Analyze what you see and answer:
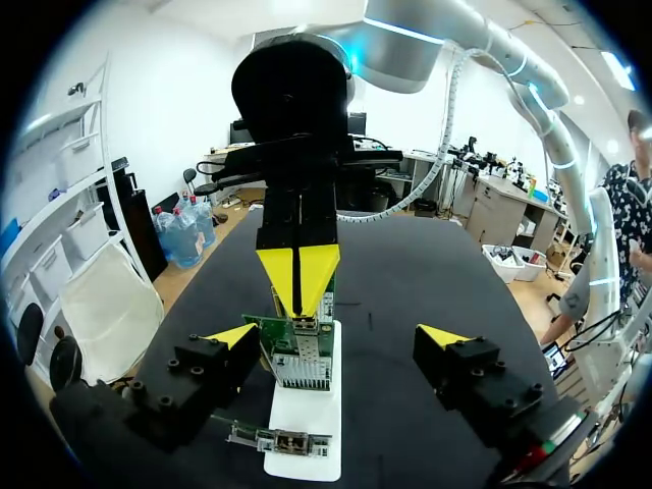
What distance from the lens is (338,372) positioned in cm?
23.6

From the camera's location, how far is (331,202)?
0.127 m

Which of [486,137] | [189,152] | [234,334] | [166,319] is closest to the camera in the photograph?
[234,334]

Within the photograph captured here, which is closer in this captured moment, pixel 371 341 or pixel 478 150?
pixel 371 341

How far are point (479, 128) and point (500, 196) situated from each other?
1.537m

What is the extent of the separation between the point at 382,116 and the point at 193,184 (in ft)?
8.253

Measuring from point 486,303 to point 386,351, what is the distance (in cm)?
24.3

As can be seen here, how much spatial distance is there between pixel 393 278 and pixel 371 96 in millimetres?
2753

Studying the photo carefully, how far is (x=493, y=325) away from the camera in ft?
0.962

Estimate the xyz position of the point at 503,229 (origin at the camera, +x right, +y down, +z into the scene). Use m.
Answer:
(1.561, -0.180, 1.541)

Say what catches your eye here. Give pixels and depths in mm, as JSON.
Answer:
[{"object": "board", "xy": [301, 351], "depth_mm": 154}, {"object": "rack", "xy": [305, 412], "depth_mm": 187}]

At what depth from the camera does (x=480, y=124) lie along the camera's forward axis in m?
2.095

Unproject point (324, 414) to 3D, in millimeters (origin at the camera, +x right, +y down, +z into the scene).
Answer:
(-13, 183, 186)

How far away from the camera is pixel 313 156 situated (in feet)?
0.435

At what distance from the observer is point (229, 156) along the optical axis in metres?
0.134

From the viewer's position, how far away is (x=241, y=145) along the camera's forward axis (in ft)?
8.305

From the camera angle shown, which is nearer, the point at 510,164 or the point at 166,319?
the point at 166,319

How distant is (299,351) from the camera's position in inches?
6.13
